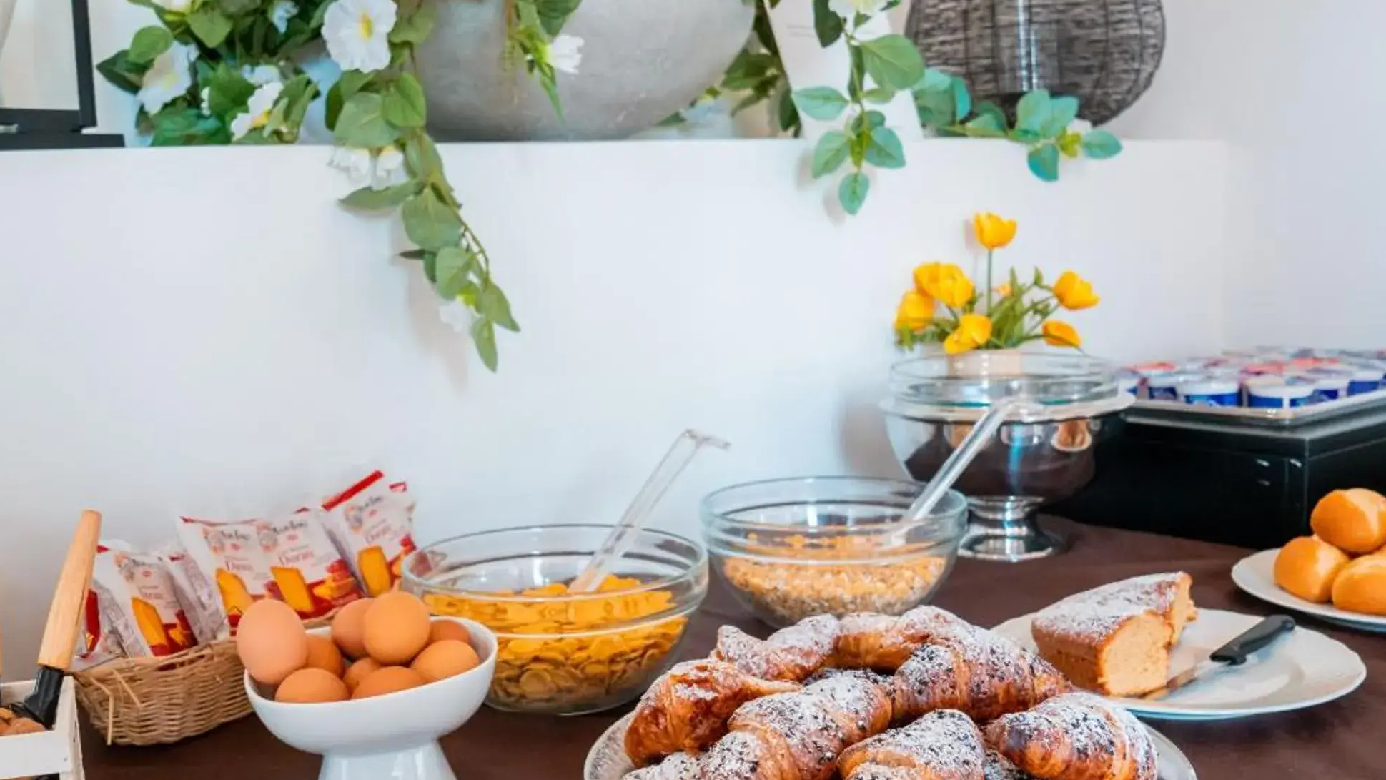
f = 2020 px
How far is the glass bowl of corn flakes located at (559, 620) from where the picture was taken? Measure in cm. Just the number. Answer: 144
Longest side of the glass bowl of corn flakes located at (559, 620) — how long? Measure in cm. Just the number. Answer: 21
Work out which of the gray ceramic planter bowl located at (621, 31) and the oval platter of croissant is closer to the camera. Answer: oval platter of croissant
